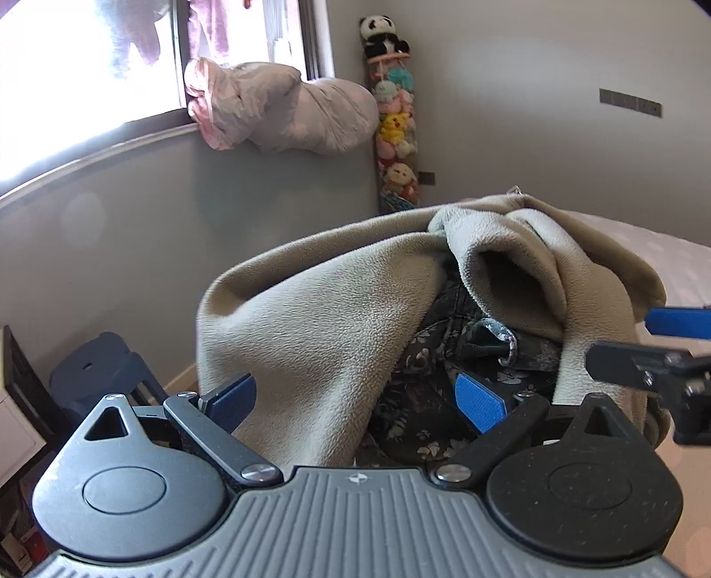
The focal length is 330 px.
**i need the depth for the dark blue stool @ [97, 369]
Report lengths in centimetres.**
61.5 centimetres

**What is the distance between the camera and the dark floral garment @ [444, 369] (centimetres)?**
19.9 centimetres

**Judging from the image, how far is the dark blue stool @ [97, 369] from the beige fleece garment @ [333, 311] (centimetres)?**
74.9 centimetres

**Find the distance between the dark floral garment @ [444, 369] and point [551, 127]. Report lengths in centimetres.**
188.2 centimetres

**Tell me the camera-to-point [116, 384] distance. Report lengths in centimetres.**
61.4 centimetres

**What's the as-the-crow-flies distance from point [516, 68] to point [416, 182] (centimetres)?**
95.2 centimetres

